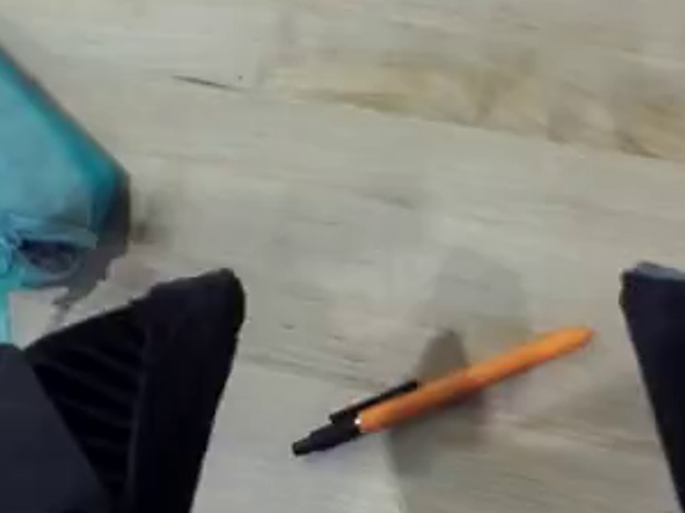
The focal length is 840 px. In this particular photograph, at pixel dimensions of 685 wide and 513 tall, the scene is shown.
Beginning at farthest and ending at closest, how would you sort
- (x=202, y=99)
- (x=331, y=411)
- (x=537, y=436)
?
(x=202, y=99)
(x=331, y=411)
(x=537, y=436)

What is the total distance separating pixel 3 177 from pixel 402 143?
0.18 m

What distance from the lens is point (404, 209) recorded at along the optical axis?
1.336 feet

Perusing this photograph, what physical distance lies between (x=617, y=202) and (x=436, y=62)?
11.4 centimetres

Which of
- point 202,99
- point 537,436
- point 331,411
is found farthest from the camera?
point 202,99

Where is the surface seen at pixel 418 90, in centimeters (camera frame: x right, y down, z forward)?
(3.8, -8.4, 41.7)

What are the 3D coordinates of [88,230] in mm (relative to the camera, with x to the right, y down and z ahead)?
(-119, -13, 409)

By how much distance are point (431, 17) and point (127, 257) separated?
19.7cm

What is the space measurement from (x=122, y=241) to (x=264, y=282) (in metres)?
0.08

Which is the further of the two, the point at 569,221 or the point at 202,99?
the point at 202,99

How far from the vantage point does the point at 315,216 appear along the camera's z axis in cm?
41.7

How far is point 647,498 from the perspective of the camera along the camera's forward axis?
0.36 m

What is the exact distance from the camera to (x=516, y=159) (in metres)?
0.40

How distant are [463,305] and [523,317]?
0.03 meters

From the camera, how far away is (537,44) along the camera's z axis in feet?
1.33

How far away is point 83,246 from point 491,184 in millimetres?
196

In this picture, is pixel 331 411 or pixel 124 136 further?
pixel 124 136

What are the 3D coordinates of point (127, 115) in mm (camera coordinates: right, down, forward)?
(-112, -74, 452)

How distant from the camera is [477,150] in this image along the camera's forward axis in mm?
404

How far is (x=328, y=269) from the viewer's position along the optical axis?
0.41 m

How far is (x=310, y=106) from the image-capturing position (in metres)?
0.43

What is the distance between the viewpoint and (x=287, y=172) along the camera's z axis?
42.5 cm

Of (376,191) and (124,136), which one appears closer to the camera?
(376,191)
